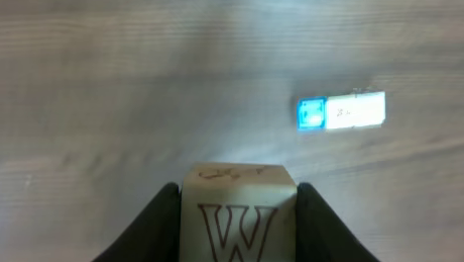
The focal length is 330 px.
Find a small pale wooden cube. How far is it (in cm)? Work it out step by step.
Pixel: (239, 195)
Endpoints: (182, 214), (294, 214)
Span in the image = 294 - 182 = 112 px
Physical span ≈ 2.9 cm
Distance from the camera = focal length × physical span / span in the image = 330 × 2.9 / 112 = 8.5 cm
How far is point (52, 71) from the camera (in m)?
0.366
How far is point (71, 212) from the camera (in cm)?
40.0
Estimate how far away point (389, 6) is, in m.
0.352
